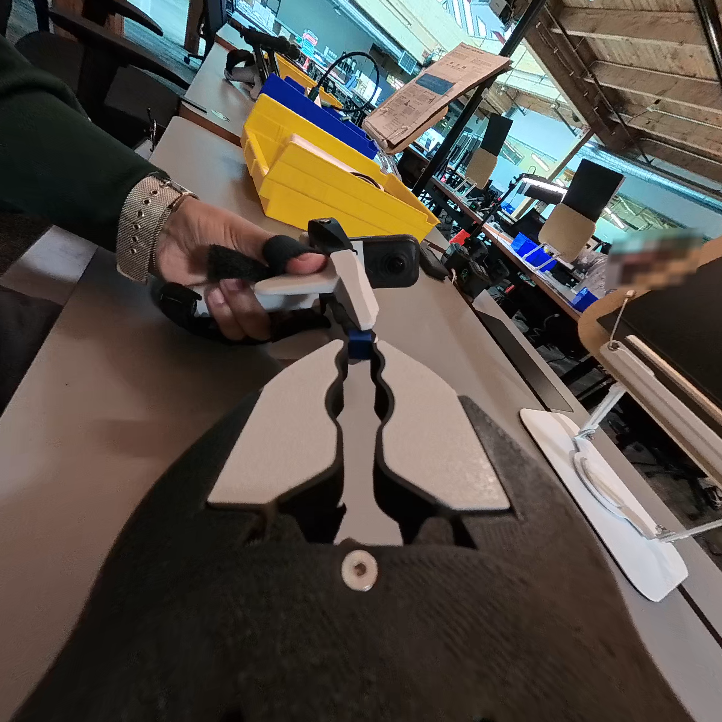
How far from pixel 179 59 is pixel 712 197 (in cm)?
817.2

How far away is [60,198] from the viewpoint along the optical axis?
200 mm

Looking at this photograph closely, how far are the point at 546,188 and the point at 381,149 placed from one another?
140.7 centimetres

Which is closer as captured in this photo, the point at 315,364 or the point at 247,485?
the point at 247,485

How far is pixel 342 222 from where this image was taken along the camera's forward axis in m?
0.467

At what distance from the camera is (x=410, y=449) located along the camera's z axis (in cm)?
7.8

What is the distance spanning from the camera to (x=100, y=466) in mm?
148

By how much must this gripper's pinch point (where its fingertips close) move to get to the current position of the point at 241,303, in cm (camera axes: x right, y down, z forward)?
(-7.7, -3.0, 5.1)

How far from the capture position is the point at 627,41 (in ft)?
14.527

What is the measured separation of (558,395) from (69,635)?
0.658 metres

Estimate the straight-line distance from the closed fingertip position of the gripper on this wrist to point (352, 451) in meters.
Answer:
0.118

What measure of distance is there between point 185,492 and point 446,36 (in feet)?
24.106

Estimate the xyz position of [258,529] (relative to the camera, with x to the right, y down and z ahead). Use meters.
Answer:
(-0.021, 0.034, 0.062)

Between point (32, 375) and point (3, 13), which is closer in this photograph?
point (32, 375)

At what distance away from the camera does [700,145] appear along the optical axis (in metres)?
4.975

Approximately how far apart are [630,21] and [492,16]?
1.804 m

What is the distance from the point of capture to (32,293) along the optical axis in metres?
0.617

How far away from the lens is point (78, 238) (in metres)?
0.709

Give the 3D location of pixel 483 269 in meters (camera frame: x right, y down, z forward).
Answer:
(0.286, -0.213, 0.708)

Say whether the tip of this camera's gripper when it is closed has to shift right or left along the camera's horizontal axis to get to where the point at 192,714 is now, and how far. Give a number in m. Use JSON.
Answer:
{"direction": "left", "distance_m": 0.020}

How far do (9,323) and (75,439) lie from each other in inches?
8.18

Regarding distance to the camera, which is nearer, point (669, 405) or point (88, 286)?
point (88, 286)

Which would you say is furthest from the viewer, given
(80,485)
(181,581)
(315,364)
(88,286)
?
(88,286)

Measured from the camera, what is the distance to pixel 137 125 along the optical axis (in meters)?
0.780

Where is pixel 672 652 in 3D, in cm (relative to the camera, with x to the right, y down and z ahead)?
(27.6, 25.8, 26.8)

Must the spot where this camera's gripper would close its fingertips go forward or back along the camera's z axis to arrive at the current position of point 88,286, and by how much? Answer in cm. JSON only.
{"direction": "forward", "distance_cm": 6.6}

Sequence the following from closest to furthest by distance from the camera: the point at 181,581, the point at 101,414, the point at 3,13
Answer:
the point at 181,581 < the point at 101,414 < the point at 3,13
